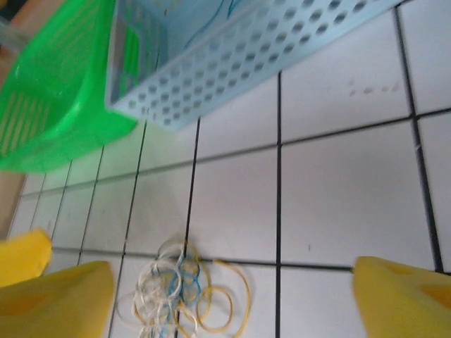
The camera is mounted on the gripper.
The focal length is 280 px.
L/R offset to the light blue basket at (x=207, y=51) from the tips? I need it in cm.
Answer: For the light blue basket at (x=207, y=51): 1.7 centimeters to the left.
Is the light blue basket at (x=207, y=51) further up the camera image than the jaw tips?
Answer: Yes.
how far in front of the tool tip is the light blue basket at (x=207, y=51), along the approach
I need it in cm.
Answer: Close to 17.7 centimeters.
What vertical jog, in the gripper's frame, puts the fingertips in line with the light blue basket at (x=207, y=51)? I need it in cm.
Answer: The gripper's vertical error to the light blue basket at (x=207, y=51), expressed in its own frame, is 6.0 centimeters up.
